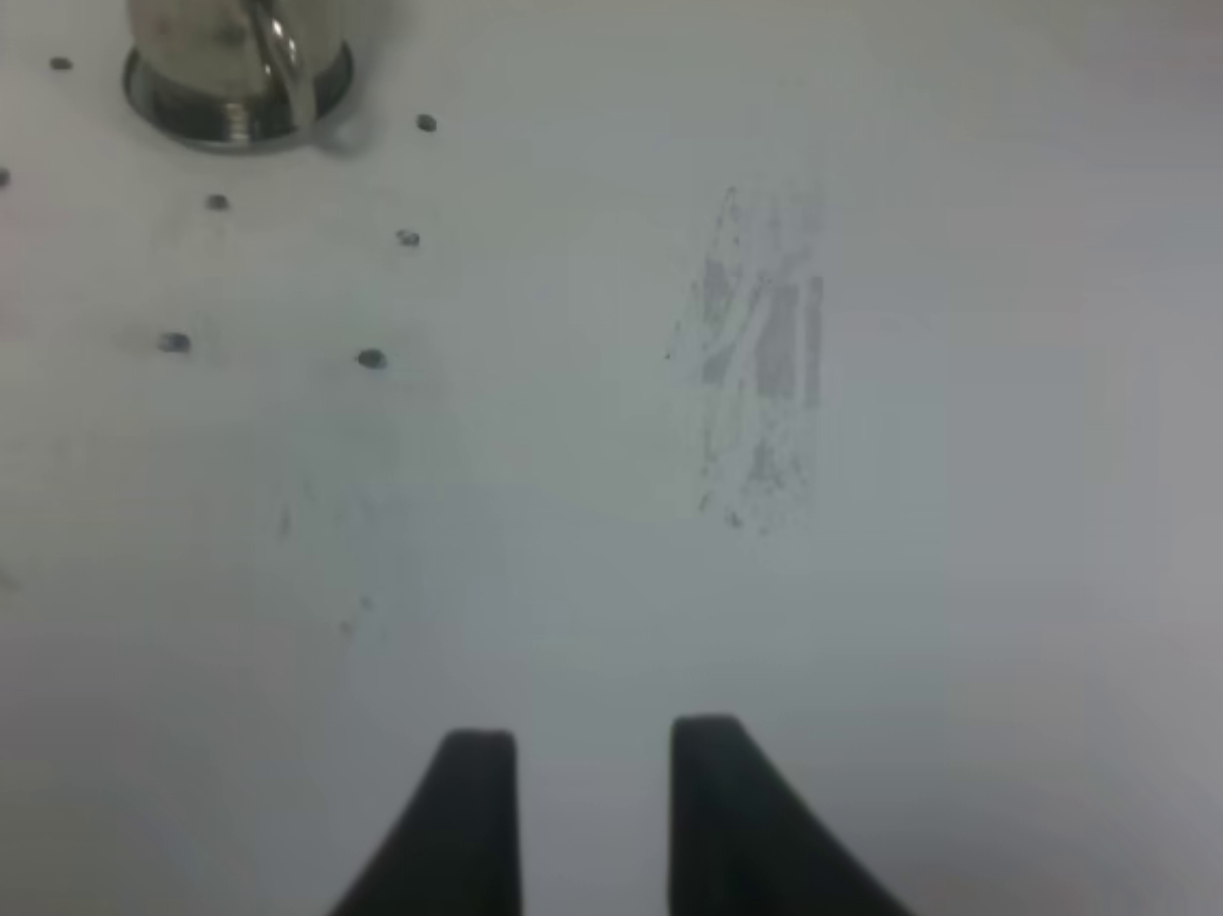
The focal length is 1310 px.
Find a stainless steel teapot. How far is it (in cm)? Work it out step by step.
Pixel: (240, 59)
Edges: (135, 39), (342, 39)
Apparent size = 342 - 135 = 207 px
Physical size: about 8.1 cm
Depth = focal length * physical size / apparent size = 1310 * 8.1 / 207 = 51.3 cm
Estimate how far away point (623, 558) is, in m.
0.426
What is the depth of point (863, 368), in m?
0.479
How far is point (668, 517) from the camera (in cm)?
43.7
